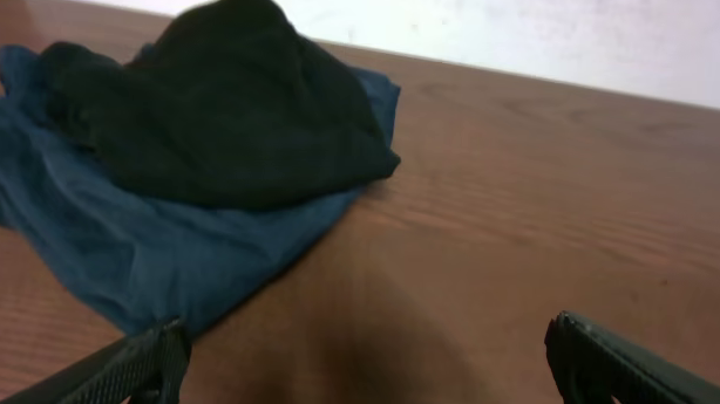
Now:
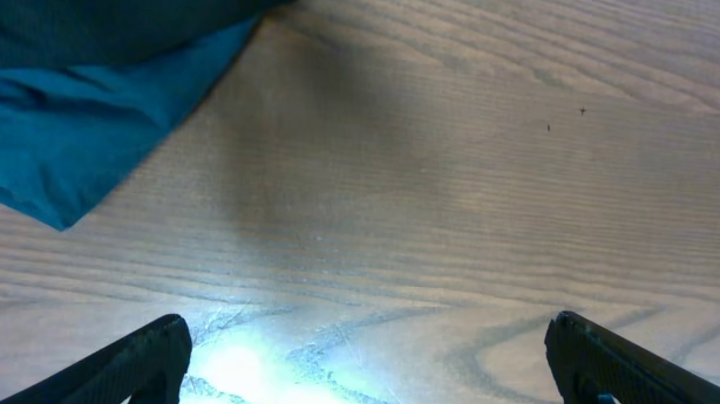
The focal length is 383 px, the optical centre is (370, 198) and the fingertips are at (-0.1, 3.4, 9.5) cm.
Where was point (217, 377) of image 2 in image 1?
out of view
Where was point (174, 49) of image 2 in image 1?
[294, 205]
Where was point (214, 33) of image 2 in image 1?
[324, 197]
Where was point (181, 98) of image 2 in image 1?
[292, 241]
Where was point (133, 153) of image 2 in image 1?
[244, 280]
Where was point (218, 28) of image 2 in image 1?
[329, 193]
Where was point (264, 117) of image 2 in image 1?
[352, 275]
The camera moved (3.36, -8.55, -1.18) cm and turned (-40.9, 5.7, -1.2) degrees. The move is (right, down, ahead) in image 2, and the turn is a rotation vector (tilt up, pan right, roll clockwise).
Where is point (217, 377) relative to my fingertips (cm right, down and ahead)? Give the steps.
Same point in image 1: out of view, so can't triangulate
Estimated depth ~ 23.8 cm
Right of the camera ~ -9.6 cm
Down from the camera ~ 11.3 cm
From the fingertips = (right, down, depth) - fingertips = (-9.6, 11.3, 23.8) - (-0.1, 3.4, 9.5) = (-9.5, 7.9, 14.3) cm
Between the fingers? no
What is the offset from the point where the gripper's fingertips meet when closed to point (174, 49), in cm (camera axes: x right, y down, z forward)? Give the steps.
Same point in image 1: (294, 205)
Lens distortion: small
With the camera's turn undone = (294, 205) rotated by (40.9, -5.7, 1.2) degrees = (225, -130)
Shift in y = -130 - 49 = -179 px
Pixels from centre = -130 - 198 = -328 px
Depth = (focal length * move down - pixels from centre * move ahead) / shift = (383 * (-8.55) - (-328) * (-1.18)) / (-179) = (-3274.65 - 387.04) / (-179) = -3661.69 / (-179) = 20.5 cm
Right of the camera ~ -10.7 cm
Down from the camera ~ -8.0 cm
From the fingertips = (right, down, depth) - fingertips = (-10.7, -8.0, 20.5) - (-0.1, 3.4, 9.5) = (-10.6, -11.4, 11.0) cm
Between the fingers? no
